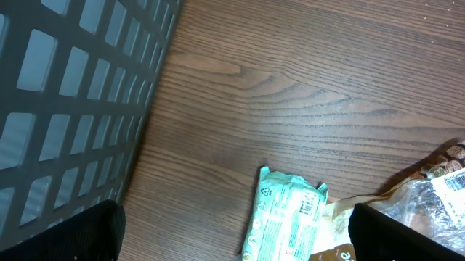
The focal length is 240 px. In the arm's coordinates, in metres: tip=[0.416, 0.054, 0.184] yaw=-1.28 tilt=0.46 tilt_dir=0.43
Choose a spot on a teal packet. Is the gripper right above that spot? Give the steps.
Teal packet: at (289, 203)
Spot straight below the gripper: (242, 159)
Error right in the image ≈ 0.052 m
Error up in the image ≈ -0.045 m
Image right, in the arm's axes = (cos(yaw), sin(yaw)) = (cos(-1.28), sin(-1.28)) = (0.287, -0.958)
Image up, in the arm's axes = (-sin(yaw), cos(yaw)) = (0.958, 0.287)
Move = error right * image right + error up * image up = 0.052 * (0.287, -0.958) + (-0.045) * (0.958, 0.287) = (-0.028, -0.063) m
Target = tip + move = (0.416, 0.054) + (-0.028, -0.063) = (0.388, -0.009) m
Distance to move = sqrt((-0.028)^2 + (-0.063)^2) = 0.069 m
Lined up (within 0.02 m)? 0.069 >= 0.02, so no
